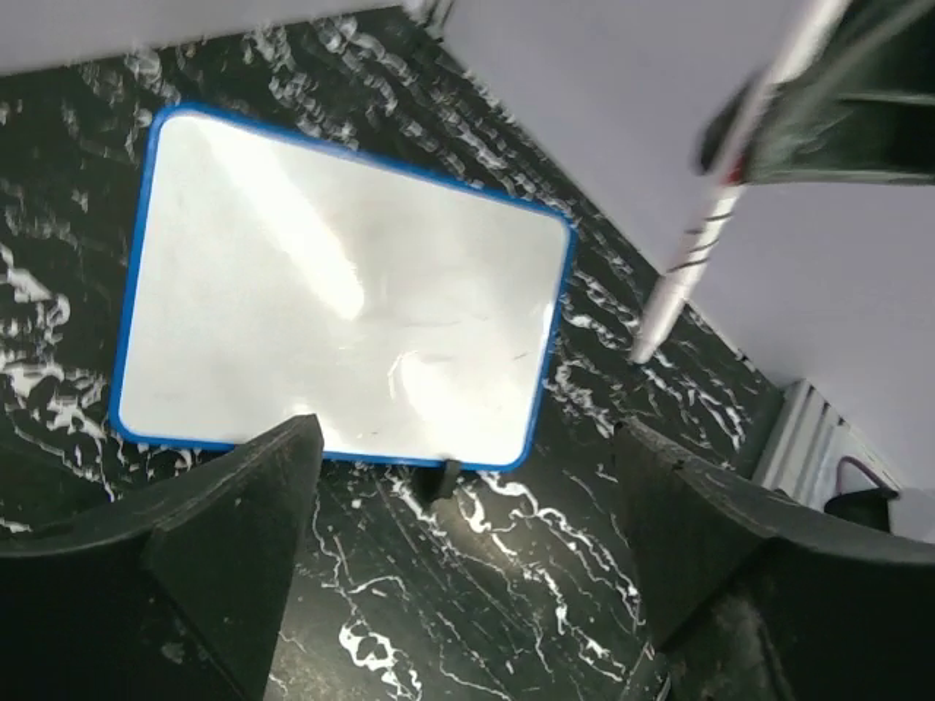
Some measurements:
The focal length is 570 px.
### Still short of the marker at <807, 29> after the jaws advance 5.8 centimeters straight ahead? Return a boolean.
True

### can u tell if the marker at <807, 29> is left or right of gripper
Right

